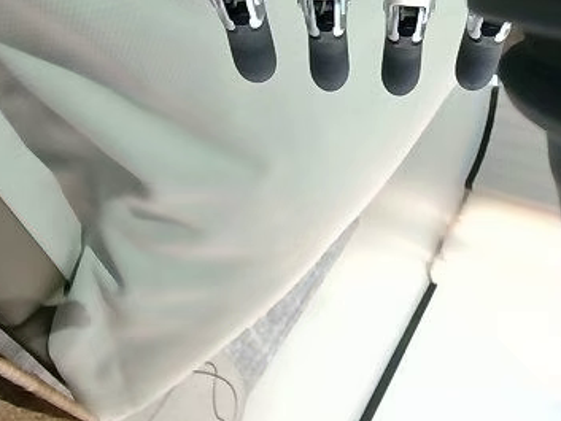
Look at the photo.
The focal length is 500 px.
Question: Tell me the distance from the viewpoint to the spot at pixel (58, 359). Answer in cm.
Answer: 45.6 centimeters

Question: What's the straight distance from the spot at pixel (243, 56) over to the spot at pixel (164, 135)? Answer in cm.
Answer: 19.9 centimeters

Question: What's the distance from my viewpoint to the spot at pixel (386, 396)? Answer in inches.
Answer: 78.1 inches

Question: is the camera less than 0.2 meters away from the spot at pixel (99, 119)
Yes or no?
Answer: no

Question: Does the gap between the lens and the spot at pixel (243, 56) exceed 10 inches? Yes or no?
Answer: no

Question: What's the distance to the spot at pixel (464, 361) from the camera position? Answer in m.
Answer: 1.984 meters

